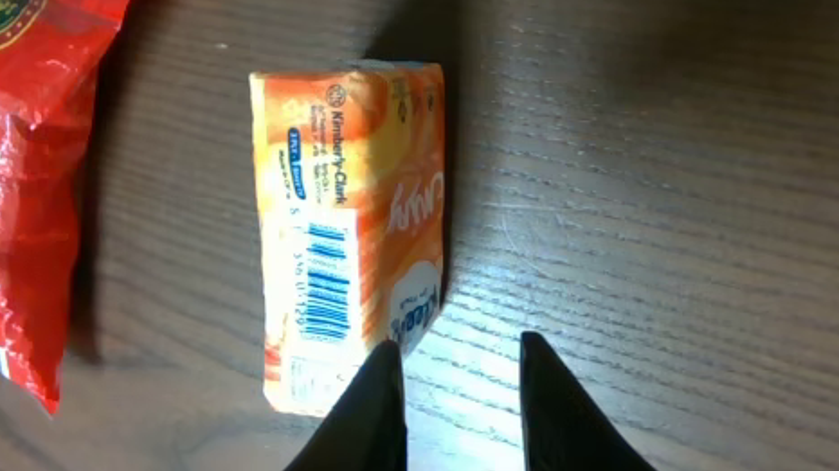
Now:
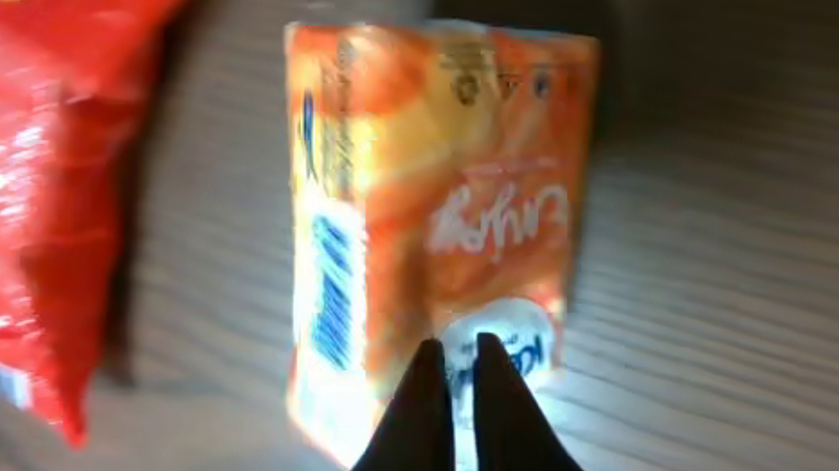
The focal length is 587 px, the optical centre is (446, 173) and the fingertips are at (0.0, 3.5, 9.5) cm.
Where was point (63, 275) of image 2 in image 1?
[30, 268]
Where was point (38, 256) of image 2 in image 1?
[9, 252]
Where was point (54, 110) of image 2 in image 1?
[17, 136]
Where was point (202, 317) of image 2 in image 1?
[154, 303]
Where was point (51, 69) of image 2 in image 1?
[13, 104]
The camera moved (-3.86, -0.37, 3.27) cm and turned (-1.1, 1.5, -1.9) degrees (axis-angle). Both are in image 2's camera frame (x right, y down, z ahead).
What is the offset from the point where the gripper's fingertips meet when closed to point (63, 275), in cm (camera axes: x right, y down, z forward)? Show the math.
Same point in image 1: (30, 268)
Lens distortion: small
Without the rotation = (30, 268) rotated by (1.1, -1.5, 1.9) degrees = (5, 244)
Disparity in x = 5 - 63 = -58 px
Pixels from centre = 5 - 446 = -441 px
Depth = (focal length * move right - pixels from centre * move ahead) / disparity = (587 * (-3.86) - (-441) * 3.27) / (-58) = (-2265.82 - (-1442.07)) / (-58) = -823.75 / (-58) = 14.2 cm
Right of the camera = (x - centre x) * depth / focal length = (63 - 446) * 14.2 / 587 = -9.3 cm
Down from the camera = (y - centre y) * depth / focal length = (275 - 173) * 14.2 / 587 = 2.5 cm
From the fingertips = (right, down, depth) - fingertips = (-9.3, 2.5, 14.2) - (0.0, 3.5, 9.5) = (-9.3, -1.0, 4.7) cm
If I closed now, would that point be between the fingertips? no
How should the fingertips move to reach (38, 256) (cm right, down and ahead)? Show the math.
Same point in image 1: (9, 252)
Lens distortion: small
Without the rotation = (9, 252) rotated by (1.1, -1.5, 1.9) degrees = (-17, 227)
Disparity in x = -17 - 38 = -55 px
Pixels from centre = -17 - 446 = -463 px
Depth = (focal length * move right - pixels from centre * move ahead) / disparity = (587 * (-3.86) - (-463) * 3.27) / (-55) = (-2265.82 - (-1514.01)) / (-55) = -751.81 / (-55) = 13.7 cm
Right of the camera = (x - centre x) * depth / focal length = (38 - 446) * 13.7 / 587 = -9.5 cm
Down from the camera = (y - centre y) * depth / focal length = (256 - 173) * 13.7 / 587 = 1.9 cm
From the fingertips = (right, down, depth) - fingertips = (-9.5, 1.9, 13.7) - (0.0, 3.5, 9.5) = (-9.5, -1.6, 4.2) cm
If I closed now, would that point be between the fingertips? no
